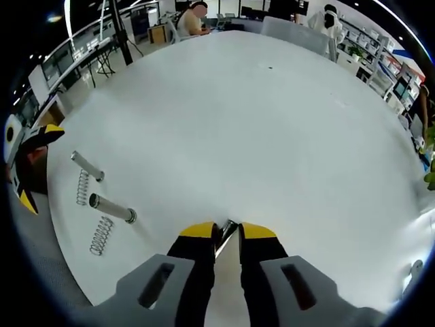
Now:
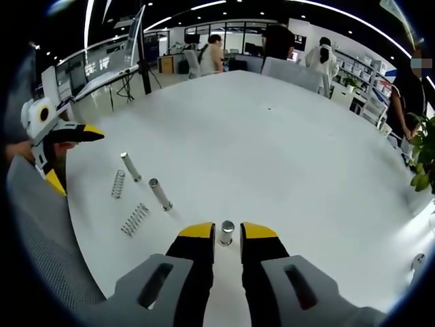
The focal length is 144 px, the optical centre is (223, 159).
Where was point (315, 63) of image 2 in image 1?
[319, 27]
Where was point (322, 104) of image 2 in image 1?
[330, 68]
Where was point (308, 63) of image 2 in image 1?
[312, 27]
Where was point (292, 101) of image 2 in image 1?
[296, 61]
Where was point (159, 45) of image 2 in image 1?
[148, 16]
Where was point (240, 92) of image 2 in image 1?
[232, 50]
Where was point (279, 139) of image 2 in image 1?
[281, 107]
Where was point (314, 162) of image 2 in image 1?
[328, 142]
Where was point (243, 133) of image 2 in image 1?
[232, 99]
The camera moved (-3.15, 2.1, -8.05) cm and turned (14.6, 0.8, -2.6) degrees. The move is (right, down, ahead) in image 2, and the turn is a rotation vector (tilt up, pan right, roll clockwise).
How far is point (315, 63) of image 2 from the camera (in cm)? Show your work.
Match in image 1: (319, 27)
Lens distortion: too large to triangulate
Depth: about 146.2 cm
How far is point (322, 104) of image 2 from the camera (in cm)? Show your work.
Match in image 1: (330, 68)
Lens distortion: too large to triangulate
Depth: about 57.0 cm
